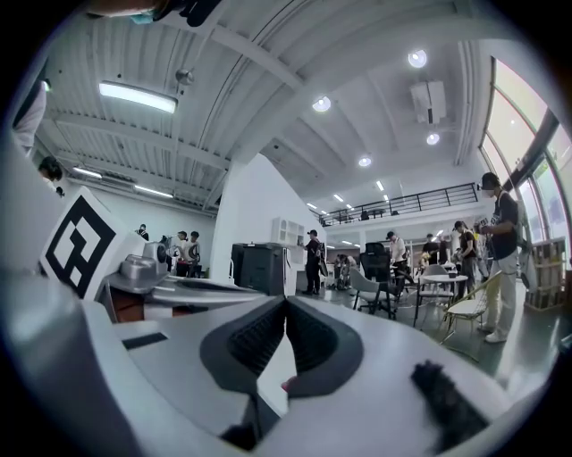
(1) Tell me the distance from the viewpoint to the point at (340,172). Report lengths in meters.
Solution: 6.760
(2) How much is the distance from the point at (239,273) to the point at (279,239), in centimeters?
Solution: 144.2
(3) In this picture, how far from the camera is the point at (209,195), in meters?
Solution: 3.262
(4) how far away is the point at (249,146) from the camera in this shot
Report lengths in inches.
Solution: 65.4
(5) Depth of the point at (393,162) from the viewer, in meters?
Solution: 4.793
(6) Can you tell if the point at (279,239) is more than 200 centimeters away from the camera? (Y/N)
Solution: Y
